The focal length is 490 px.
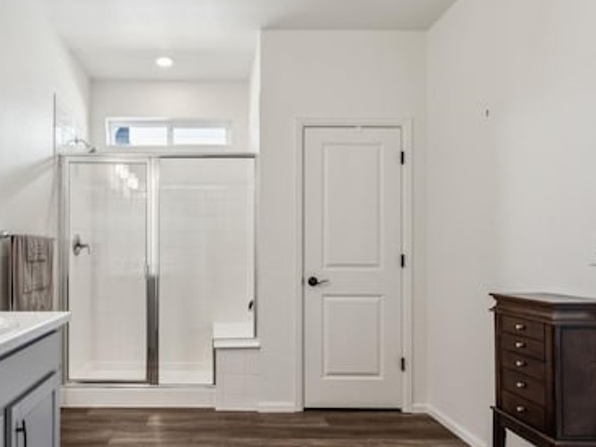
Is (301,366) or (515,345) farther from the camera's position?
(301,366)

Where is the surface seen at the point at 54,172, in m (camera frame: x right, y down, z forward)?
(-1.79, -0.38, 3.36)

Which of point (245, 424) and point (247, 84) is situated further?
point (247, 84)

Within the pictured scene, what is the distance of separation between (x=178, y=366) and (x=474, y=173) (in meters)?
2.53

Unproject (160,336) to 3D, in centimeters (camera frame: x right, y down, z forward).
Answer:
(-110, 91, 373)

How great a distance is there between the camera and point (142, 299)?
3696mm

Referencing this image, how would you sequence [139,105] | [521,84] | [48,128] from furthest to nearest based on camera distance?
[139,105] > [48,128] > [521,84]

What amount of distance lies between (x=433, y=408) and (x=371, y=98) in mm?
2215

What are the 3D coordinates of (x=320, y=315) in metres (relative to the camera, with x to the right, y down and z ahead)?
(0.15, 0.67, 3.53)

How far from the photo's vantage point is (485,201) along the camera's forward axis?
297cm

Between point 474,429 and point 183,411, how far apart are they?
1846 millimetres

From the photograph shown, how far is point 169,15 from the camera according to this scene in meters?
3.28

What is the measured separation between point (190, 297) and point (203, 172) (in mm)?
1025

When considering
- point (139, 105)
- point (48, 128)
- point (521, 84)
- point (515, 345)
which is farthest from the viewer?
point (139, 105)

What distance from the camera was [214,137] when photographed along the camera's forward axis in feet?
16.1

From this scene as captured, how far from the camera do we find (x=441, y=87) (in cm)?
354

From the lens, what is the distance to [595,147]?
2.21 m

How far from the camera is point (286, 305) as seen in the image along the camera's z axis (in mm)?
3466

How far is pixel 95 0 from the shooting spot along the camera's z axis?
9.86ft

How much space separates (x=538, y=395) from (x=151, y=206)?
9.16 ft

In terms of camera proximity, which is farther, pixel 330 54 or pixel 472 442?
pixel 330 54

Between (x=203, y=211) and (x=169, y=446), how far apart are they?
5.96 feet

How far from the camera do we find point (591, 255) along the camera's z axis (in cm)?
218
